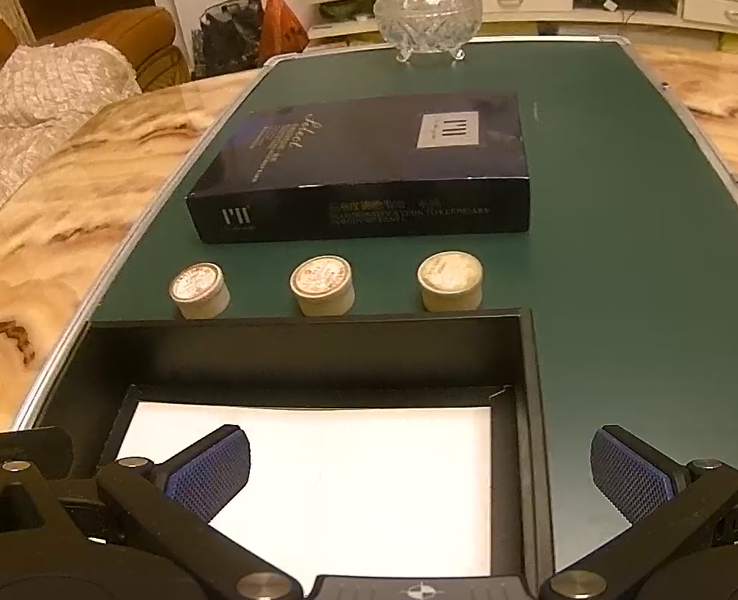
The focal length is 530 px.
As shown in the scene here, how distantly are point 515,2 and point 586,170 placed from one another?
5.455 feet

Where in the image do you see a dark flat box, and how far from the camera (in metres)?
(369, 178), 0.396 metres

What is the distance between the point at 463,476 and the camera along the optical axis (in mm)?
263

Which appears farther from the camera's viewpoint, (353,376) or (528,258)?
(528,258)

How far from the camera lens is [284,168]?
1.410 feet

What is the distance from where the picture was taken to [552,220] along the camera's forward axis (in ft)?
1.328

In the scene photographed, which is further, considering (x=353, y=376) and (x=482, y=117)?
(x=482, y=117)

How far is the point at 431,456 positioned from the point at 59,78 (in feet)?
4.972

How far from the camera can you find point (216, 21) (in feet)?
6.575

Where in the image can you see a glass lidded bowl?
[427,12]

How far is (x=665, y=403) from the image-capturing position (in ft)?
0.883

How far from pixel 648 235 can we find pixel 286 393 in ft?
0.949

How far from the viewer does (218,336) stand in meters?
0.299

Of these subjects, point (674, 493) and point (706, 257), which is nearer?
point (674, 493)

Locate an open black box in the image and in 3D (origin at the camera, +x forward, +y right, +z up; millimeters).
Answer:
[312,343], at (290, -31, -24)

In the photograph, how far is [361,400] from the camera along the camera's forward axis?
30.5 cm

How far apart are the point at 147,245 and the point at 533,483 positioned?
1.350 ft

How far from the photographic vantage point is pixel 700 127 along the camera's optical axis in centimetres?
47.6

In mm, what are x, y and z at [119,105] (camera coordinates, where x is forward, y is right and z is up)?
(889, -475, 361)

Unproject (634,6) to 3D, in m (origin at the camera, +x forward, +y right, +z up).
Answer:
(1.676, 1.004, 1.154)
